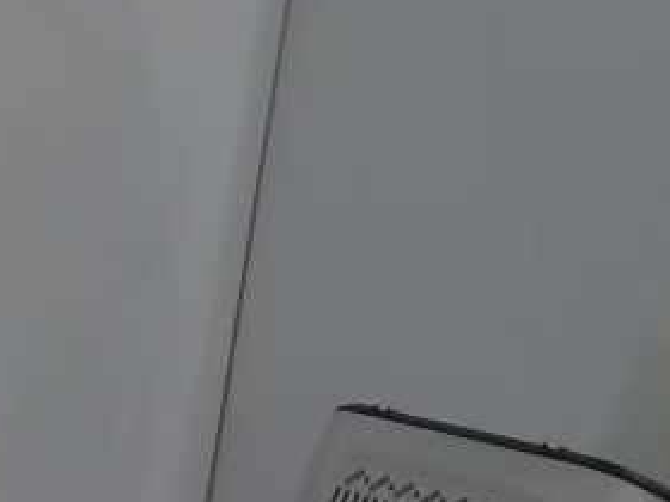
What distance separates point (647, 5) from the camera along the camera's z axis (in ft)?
2.554

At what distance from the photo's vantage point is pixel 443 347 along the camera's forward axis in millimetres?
778

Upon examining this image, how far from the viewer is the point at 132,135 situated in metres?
0.712

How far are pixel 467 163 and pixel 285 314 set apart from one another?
12.9 centimetres

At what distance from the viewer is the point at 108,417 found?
2.313 ft

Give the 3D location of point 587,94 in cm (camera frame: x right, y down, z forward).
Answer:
(12.9, -8.1, 78.0)

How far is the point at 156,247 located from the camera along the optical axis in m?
0.738

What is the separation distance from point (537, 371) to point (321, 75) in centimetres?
21.1

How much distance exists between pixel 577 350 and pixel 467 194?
102mm

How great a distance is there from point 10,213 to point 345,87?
0.860 ft

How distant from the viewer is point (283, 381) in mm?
806

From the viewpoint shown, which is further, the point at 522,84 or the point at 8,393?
the point at 522,84

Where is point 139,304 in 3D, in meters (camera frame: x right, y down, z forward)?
(-0.098, 0.027, 0.726)

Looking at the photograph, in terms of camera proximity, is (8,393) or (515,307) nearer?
(8,393)

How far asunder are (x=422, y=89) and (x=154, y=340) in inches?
8.14

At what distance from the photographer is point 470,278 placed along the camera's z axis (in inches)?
30.75

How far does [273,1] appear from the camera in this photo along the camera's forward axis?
843mm

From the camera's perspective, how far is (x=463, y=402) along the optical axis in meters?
0.769

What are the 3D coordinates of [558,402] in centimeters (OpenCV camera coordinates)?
(11.3, 7.7, 75.3)

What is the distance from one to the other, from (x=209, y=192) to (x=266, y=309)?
0.079 metres
